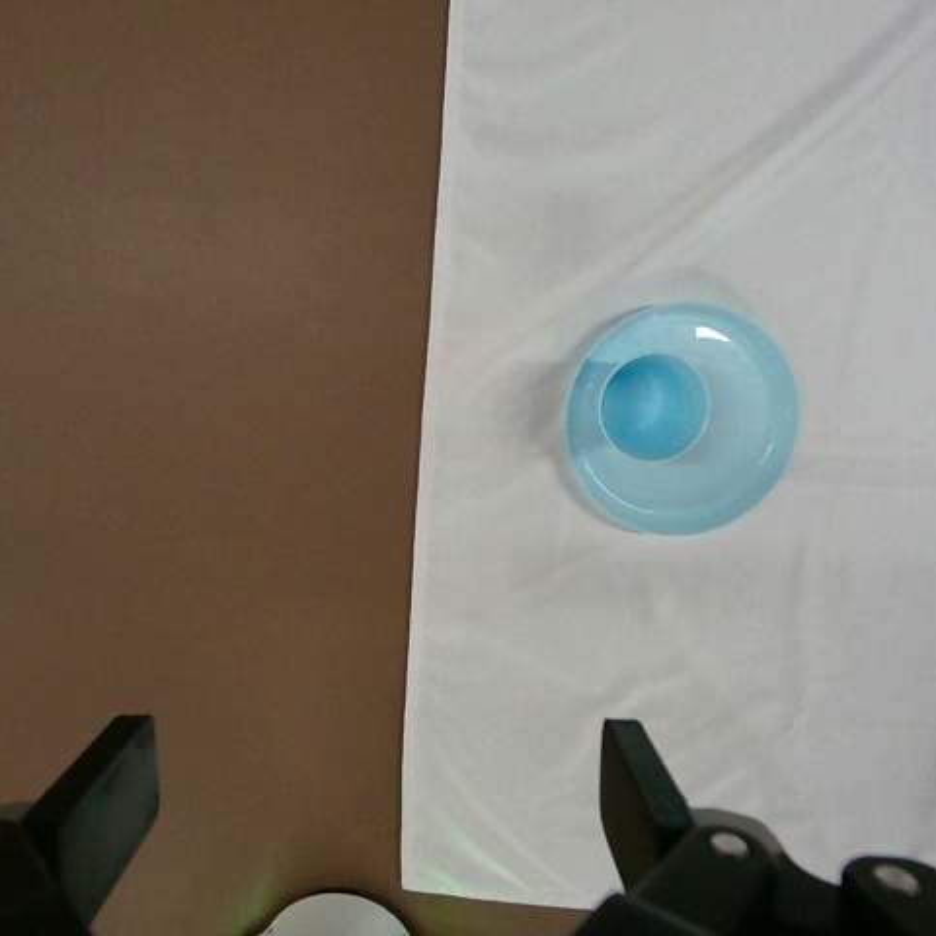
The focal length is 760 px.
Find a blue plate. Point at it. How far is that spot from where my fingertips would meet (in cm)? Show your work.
Where the fingertips would meet: pixel (378, 762), depth ≈ 16.4 cm
Blue plate: pixel (681, 410), depth ≈ 59.9 cm
Ahead = object depth − fingertip depth = 59.9 − 16.4 = 43.5 cm
Right of the fingertips ≈ 21.3 cm
Down from the fingertips ≈ -11.5 cm
Straight-line distance = √(ahead² + right² + down²) = √(43.5² + 21.3² + (-11.5)²) = 49.8 cm
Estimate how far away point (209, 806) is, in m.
0.680
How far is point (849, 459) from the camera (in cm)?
61.1
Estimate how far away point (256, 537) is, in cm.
63.1
